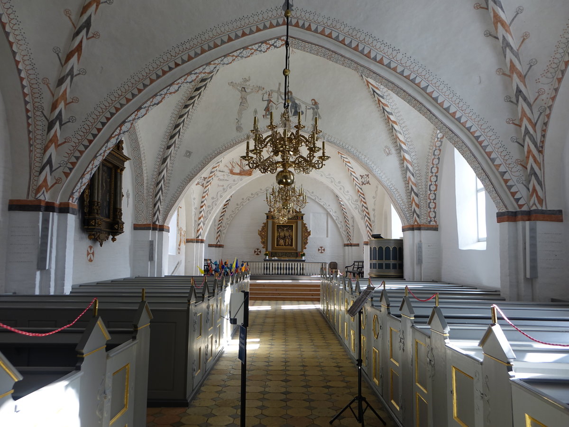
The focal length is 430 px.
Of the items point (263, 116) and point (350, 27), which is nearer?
point (350, 27)

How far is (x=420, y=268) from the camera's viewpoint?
35.3 ft

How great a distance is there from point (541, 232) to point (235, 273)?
6.29m

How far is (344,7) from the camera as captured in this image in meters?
6.11

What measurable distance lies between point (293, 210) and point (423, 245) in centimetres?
403

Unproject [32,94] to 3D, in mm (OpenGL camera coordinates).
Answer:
(-3589, 1688, -6098)

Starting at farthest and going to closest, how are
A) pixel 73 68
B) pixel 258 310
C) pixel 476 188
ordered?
1. pixel 258 310
2. pixel 476 188
3. pixel 73 68

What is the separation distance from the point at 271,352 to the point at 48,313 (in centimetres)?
360

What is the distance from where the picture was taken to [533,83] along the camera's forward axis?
6.26 m

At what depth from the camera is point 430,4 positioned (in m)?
5.97

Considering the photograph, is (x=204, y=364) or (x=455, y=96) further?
(x=455, y=96)

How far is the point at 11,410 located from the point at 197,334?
3.32 meters

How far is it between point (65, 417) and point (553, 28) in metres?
6.80

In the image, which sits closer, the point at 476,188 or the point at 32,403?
the point at 32,403

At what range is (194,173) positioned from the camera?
11.0 metres

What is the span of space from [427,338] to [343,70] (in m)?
7.86

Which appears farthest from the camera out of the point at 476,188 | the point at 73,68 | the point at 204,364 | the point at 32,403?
the point at 476,188

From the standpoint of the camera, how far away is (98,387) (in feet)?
7.20

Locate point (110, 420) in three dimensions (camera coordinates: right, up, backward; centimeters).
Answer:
(-99, -118, -246)

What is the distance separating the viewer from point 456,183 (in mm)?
9703

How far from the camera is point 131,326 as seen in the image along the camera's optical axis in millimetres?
3795

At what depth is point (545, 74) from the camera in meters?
6.10

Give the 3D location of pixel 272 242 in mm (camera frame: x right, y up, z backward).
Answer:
(-571, -1378, -20266)
